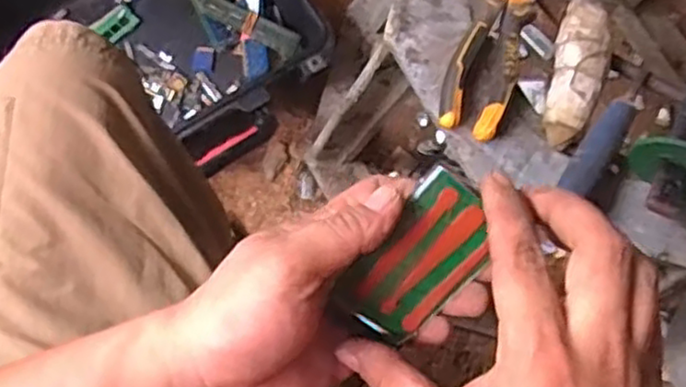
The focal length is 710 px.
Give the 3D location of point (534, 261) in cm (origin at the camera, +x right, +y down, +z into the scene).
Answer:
(7.2, 2.6, 27.2)

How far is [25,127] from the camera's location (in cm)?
42.8

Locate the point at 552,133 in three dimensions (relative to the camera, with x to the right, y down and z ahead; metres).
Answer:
(0.155, -0.045, 0.537)

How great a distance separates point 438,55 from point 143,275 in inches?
11.06

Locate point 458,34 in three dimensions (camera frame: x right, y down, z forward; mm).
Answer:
(90, -124, 563)

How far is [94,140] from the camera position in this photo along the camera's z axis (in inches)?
17.09

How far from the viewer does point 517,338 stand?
0.859 feet

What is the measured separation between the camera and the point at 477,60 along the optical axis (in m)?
0.563

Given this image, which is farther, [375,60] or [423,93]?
[375,60]

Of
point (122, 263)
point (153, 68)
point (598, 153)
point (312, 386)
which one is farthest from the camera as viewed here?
point (153, 68)

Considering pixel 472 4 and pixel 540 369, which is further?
pixel 472 4

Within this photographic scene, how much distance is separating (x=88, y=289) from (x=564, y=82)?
0.372 metres

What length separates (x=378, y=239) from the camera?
0.949 ft

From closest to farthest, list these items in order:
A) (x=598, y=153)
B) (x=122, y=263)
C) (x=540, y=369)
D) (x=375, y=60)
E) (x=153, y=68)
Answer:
(x=540, y=369)
(x=122, y=263)
(x=598, y=153)
(x=375, y=60)
(x=153, y=68)

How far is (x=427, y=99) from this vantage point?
0.549m

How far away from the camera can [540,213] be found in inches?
11.30

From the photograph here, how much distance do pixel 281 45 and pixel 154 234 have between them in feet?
1.647

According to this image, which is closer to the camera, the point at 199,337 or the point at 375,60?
the point at 199,337

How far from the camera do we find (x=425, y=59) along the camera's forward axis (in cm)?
55.5

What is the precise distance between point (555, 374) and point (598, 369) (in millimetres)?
18

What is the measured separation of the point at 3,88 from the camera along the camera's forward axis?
441 millimetres

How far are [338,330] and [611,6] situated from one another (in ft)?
2.496

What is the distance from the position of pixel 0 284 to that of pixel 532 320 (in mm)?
298
